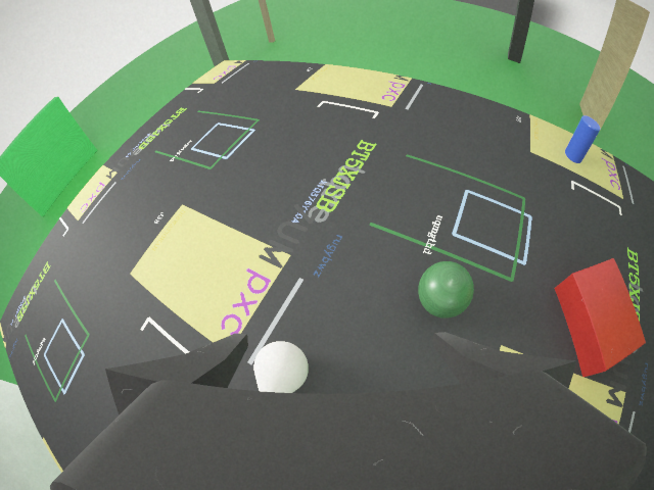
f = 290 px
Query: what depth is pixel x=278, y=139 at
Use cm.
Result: 35.1 centimeters
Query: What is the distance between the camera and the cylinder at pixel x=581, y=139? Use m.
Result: 0.251 meters
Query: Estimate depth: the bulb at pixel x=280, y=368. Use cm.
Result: 17.5 centimeters
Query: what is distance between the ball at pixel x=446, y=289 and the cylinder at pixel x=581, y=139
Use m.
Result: 0.299 meters
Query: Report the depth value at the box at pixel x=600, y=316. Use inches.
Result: 6.2 inches
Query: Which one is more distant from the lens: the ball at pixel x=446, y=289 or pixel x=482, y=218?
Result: pixel x=482, y=218
